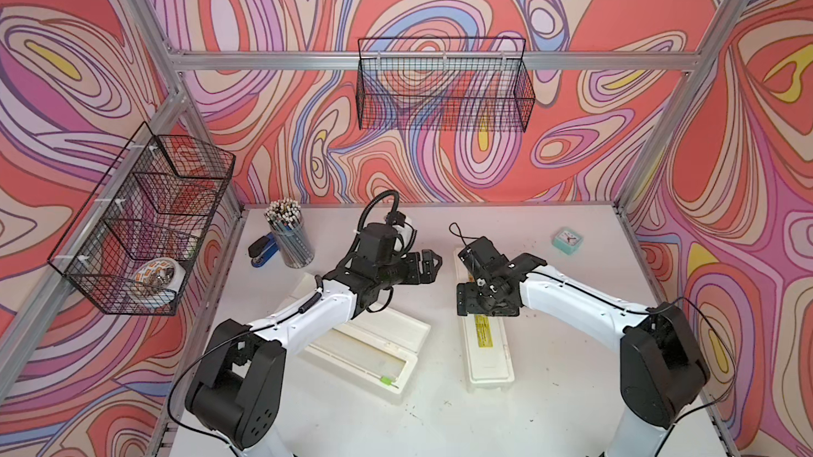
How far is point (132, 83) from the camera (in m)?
0.81
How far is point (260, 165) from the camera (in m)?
1.15
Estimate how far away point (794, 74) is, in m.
0.70
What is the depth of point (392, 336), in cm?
87.9
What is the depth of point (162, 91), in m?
0.91
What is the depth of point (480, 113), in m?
1.04
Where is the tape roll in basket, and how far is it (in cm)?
(159, 273), 74.3 cm
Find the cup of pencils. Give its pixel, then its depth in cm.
(285, 216), 95.3 cm
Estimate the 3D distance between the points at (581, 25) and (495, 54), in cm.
18.6
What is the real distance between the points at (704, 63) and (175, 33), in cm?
116.2
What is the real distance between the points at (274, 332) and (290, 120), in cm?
71.0
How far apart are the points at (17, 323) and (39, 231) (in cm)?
13.6
